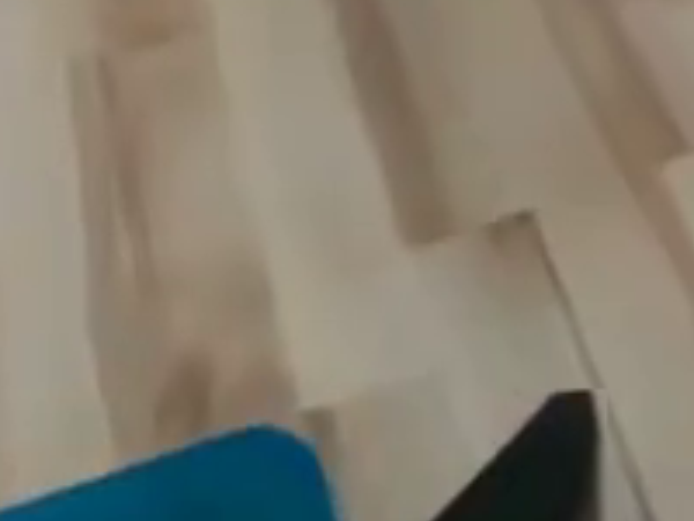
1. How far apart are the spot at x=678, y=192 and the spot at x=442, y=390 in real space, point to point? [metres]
~0.10 metres
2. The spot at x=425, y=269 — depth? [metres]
Close to 0.38 metres.
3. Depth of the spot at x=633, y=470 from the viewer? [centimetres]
32 centimetres, roughly.
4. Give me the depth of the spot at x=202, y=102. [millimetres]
447 millimetres or so.
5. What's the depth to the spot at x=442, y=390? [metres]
0.35 metres.
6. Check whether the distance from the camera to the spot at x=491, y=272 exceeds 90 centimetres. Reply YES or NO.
NO
